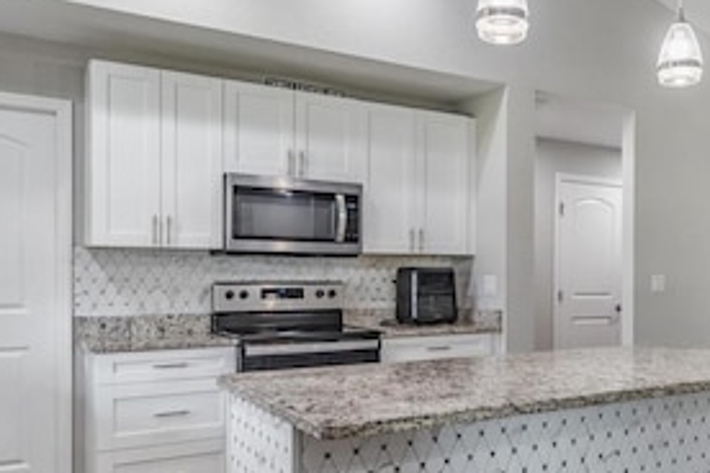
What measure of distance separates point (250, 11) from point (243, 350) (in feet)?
5.39

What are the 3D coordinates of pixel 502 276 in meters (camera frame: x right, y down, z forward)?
(0.90, 0.24, 4.45)

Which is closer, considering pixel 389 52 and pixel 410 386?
pixel 410 386

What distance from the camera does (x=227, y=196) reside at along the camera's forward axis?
411cm

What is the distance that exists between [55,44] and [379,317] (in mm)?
2232

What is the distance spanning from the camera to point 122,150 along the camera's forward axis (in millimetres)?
4018

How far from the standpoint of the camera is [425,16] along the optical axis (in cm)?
427

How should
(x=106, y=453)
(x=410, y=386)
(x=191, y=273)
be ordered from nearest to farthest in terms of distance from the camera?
(x=410, y=386), (x=106, y=453), (x=191, y=273)

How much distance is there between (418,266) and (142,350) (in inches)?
69.9

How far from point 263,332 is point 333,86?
5.02 ft

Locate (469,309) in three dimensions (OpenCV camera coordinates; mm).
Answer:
(752, 474, 4779)

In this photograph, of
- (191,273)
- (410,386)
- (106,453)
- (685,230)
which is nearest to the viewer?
(410,386)

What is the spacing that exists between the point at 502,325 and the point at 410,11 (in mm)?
1861

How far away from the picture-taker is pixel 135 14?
147 inches

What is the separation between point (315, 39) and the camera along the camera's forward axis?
13.2 feet

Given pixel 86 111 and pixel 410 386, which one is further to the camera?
pixel 86 111

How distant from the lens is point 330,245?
14.0ft

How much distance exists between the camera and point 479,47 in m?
4.40

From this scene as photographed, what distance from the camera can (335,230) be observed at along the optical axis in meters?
4.28

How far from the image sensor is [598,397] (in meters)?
1.94

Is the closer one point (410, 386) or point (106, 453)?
point (410, 386)

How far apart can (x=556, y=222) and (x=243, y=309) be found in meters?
3.47

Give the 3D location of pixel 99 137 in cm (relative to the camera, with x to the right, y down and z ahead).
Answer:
(-116, -46, 399)
